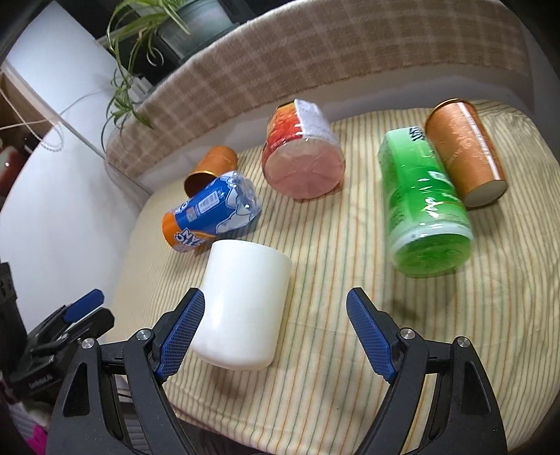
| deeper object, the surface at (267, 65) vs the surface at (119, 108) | the surface at (119, 108) |
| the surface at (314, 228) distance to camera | 213 mm |
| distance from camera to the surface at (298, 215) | 232 mm |
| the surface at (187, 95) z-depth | 278 mm |
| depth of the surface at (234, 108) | 302 mm |
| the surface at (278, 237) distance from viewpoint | 231 mm |
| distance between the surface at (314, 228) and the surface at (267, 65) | 228 mm |
